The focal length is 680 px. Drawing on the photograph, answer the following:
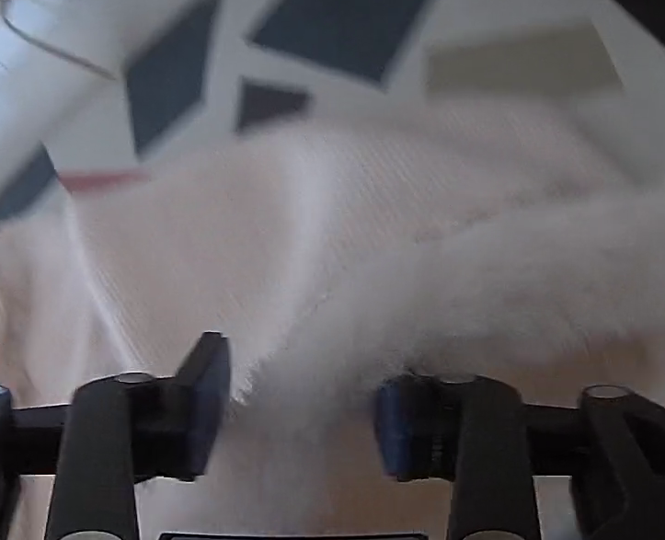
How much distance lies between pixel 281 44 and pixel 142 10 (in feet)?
0.525

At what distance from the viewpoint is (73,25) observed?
45.9 cm

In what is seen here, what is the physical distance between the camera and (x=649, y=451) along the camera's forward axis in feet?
0.268

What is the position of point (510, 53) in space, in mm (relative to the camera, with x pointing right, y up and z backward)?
(75, 88, -269)

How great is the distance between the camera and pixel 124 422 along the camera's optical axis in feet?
0.273

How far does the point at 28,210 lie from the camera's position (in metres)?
0.484

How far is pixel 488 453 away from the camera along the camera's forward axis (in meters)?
0.079

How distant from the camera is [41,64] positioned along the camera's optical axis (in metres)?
0.476

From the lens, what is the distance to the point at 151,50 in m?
0.470

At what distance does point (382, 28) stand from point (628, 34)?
0.130 m

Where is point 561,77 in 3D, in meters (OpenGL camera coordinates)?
(0.090, 0.072, -0.249)

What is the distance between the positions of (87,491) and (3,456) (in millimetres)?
19

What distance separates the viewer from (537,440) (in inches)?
3.47

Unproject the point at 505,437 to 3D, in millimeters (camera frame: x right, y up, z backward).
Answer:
(22, -21, -82)

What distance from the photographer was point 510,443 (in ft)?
0.267

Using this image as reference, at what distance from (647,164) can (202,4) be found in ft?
1.136

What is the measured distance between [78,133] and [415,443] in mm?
460
